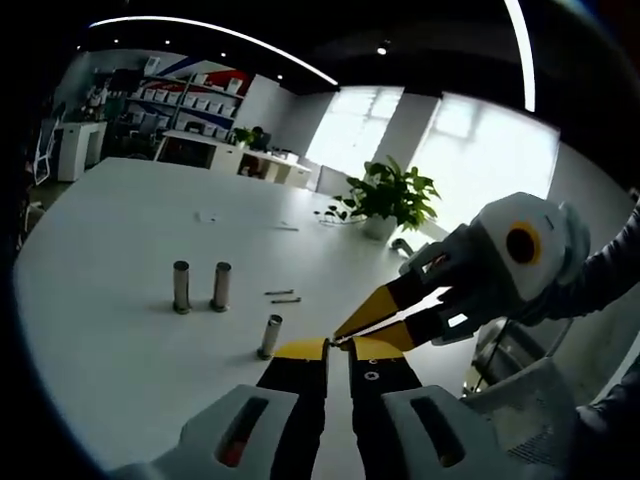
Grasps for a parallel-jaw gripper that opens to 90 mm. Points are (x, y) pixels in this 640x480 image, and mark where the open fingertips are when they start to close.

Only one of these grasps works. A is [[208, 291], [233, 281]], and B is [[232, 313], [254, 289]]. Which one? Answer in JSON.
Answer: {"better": "A", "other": "misses"}

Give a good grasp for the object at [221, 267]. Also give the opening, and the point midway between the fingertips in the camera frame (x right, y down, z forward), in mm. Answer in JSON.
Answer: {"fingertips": [[205, 283], [237, 289]], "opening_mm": 42, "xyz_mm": [-138, 52, 234]}

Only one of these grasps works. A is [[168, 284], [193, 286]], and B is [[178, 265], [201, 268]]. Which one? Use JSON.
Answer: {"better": "A", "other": "misses"}

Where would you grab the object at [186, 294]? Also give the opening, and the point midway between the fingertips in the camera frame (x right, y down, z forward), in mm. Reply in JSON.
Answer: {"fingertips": [[164, 285], [197, 287]], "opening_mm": 42, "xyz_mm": [-176, 48, 197]}

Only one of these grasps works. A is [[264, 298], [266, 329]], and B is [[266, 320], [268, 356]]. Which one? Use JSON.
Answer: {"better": "B", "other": "finger_hits_object"}

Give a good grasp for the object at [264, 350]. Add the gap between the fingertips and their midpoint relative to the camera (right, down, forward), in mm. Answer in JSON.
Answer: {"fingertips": [[258, 321], [282, 354]], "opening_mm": 48, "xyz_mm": [-67, 98, 202]}

